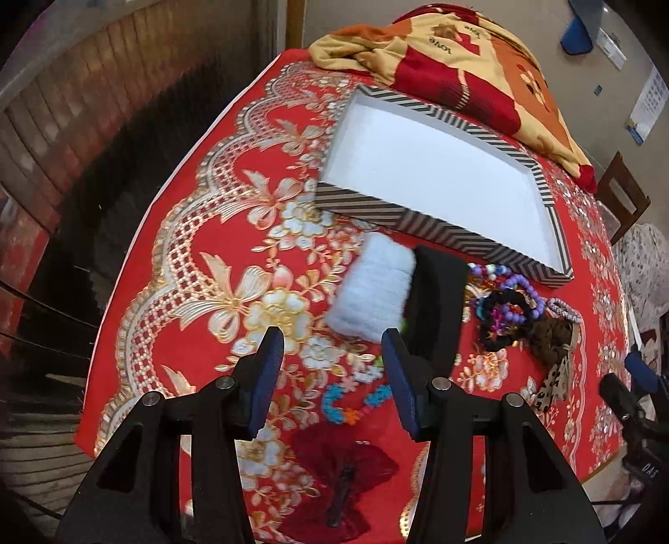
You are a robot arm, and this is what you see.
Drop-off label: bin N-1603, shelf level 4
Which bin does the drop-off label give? The label gives bin N-1603.
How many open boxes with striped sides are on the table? Just one
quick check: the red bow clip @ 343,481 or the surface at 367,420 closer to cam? the red bow clip @ 343,481
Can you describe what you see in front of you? A table with a red floral covering holds an open, empty box, a white folded fabric item, a black one beside it, a dark red bow and a group of beaded bands and hair accessories. A patterned cloth in yellow, orange and red is bunched at the far end. My two gripper arms with dark blue tips reach in from the bottom of the view.
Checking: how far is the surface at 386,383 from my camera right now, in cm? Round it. 19 centimeters
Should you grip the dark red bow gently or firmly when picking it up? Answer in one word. Gently
